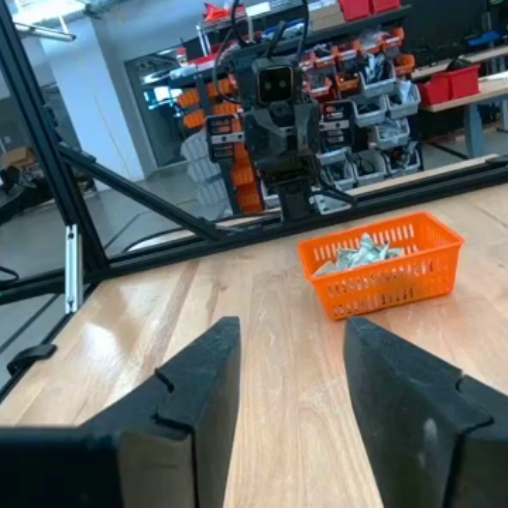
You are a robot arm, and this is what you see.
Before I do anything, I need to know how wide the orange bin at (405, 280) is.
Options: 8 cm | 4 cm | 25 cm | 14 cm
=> 14 cm
